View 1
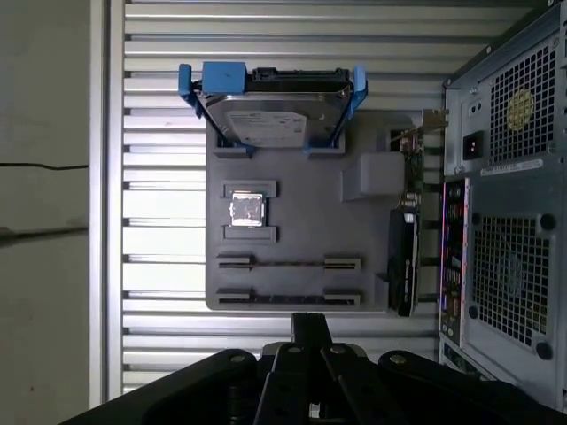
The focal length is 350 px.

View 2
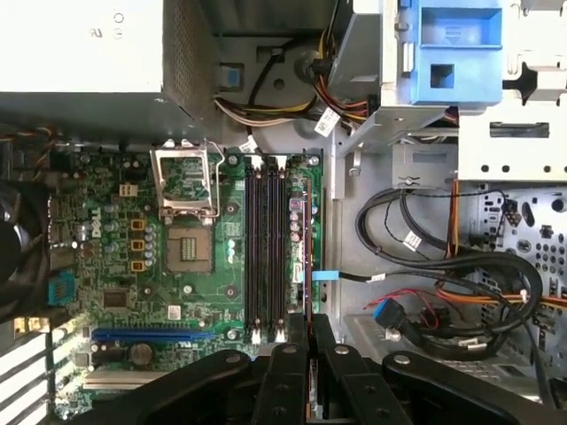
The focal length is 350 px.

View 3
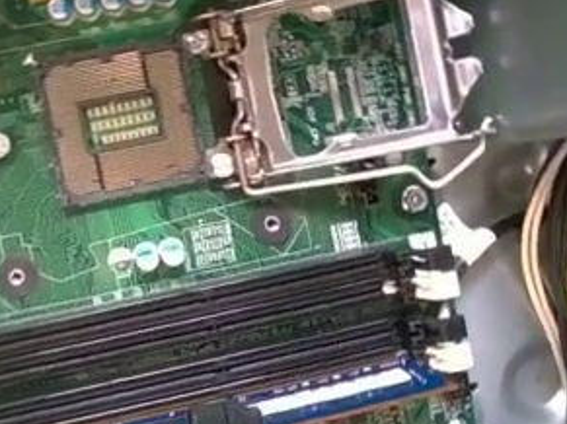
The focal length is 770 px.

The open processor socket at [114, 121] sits 0.215 m from the camera.
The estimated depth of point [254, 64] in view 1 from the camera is 0.373 m.
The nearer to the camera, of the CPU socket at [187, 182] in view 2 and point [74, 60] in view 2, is point [74, 60] in view 2.
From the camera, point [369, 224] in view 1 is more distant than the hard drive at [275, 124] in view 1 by 0.089 m.
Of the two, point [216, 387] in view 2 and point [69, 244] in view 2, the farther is point [69, 244] in view 2.
